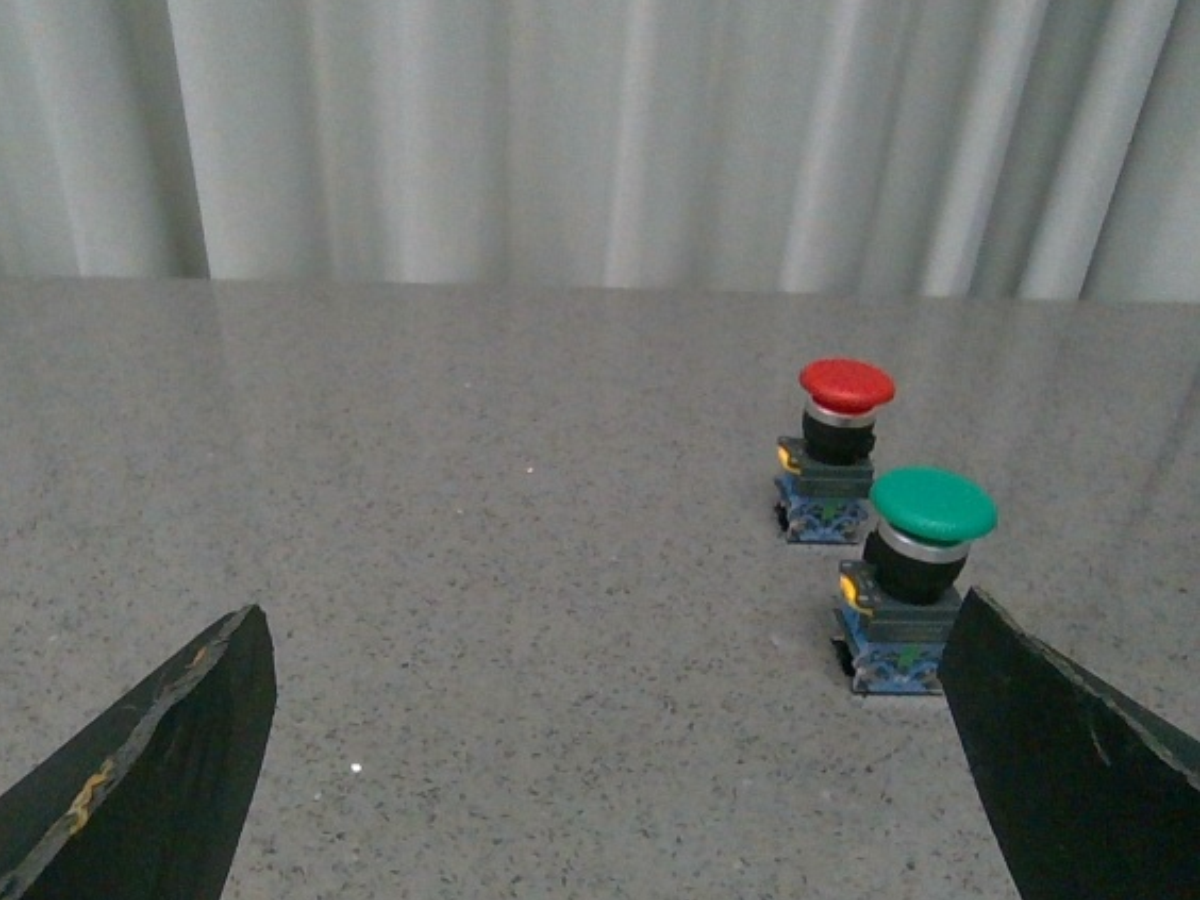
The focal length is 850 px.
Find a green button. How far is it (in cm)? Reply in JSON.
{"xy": [932, 505], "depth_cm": 26.6}
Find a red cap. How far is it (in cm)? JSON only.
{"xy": [843, 384], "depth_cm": 34.5}
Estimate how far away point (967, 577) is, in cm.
35.6
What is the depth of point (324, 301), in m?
0.66
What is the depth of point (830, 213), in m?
0.64
